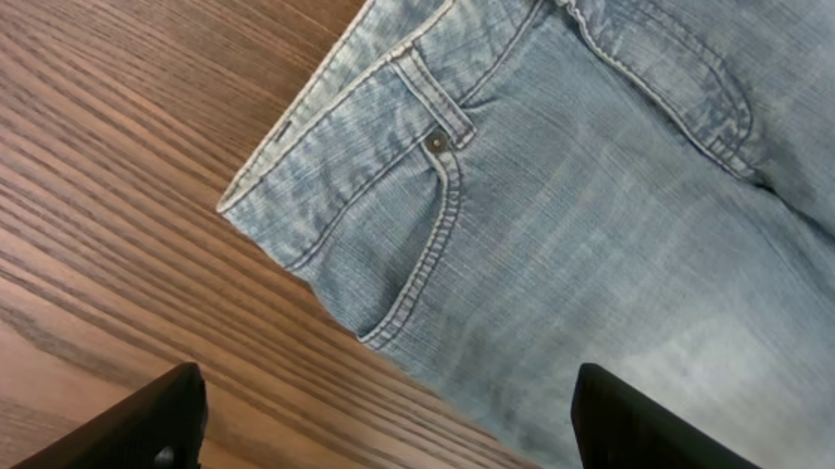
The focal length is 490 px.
Turning the photo 90 degrees so its right edge becomes the bottom, would the denim near <623, 230> be above or below the gripper?
Below.

If the image were flipped horizontally, which would be further left, the denim near <623, 230> or the waistband near <387, 90>?
The denim.

